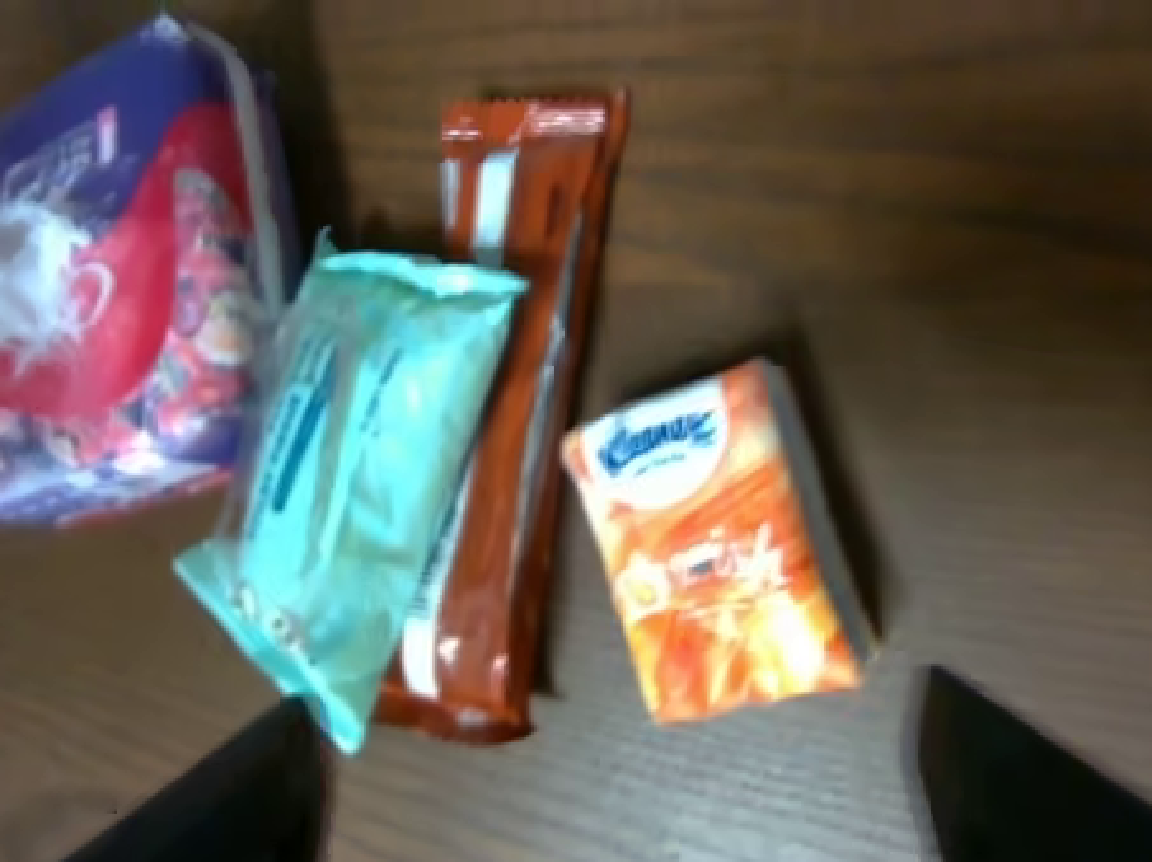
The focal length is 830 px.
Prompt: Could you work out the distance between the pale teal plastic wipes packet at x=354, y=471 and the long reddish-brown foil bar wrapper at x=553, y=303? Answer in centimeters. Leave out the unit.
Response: 6.5

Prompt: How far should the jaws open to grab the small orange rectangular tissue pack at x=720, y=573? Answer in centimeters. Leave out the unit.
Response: 5.3

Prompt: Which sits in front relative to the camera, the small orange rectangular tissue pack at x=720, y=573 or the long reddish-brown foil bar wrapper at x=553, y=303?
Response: small orange rectangular tissue pack

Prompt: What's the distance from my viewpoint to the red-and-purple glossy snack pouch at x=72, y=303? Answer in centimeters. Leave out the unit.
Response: 22.2

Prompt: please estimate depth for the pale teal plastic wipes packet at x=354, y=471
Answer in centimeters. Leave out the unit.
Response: 19.9

